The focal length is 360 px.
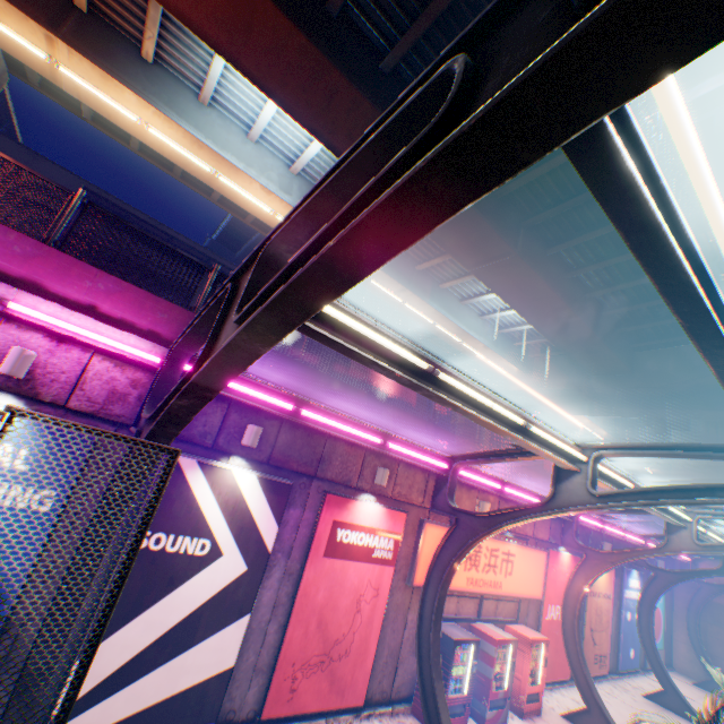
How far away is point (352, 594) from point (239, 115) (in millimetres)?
14997

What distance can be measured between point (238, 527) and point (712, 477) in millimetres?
28727

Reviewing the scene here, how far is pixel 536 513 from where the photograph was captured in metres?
7.38

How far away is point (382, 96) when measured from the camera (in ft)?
31.3

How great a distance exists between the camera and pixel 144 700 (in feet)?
19.5

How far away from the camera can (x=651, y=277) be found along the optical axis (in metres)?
2.35

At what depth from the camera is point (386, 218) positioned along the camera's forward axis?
172 cm

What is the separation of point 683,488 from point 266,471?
742 centimetres

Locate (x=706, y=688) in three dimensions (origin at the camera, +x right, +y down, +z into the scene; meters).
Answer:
(17.46, 16.54, 18.34)

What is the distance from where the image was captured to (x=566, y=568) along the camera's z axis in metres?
14.3

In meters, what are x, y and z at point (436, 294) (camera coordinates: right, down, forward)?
(3.75, -3.41, 18.33)

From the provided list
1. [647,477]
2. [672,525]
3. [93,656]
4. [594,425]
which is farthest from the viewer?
[647,477]

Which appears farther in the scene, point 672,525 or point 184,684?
point 672,525

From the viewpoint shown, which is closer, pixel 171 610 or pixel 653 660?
pixel 171 610

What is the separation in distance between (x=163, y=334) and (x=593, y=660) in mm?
20296

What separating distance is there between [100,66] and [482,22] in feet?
45.6

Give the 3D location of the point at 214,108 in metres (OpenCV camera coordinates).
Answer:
(-5.03, -8.66, 12.34)

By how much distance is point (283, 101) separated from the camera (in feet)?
32.2

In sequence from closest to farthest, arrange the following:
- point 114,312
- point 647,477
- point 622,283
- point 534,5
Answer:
point 534,5, point 114,312, point 622,283, point 647,477

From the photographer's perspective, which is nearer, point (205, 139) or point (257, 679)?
point (257, 679)

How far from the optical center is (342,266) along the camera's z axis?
6.70ft

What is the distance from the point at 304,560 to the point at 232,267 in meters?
25.3

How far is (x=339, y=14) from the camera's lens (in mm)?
8875
